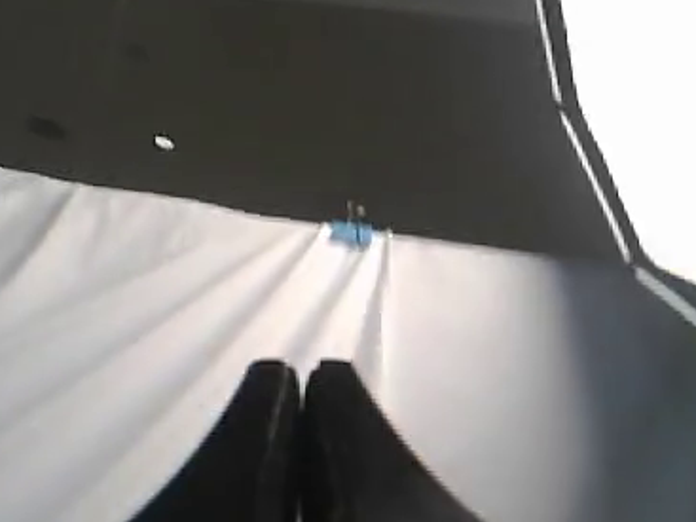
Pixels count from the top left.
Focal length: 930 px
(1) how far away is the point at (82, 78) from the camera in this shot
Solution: 202 cm
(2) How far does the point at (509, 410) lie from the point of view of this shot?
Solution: 116 cm
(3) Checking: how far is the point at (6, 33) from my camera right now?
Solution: 198 cm
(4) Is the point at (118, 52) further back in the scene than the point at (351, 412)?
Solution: Yes
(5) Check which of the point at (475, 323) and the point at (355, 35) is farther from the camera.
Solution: The point at (355, 35)
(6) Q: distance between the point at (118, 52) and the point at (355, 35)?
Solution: 53 cm
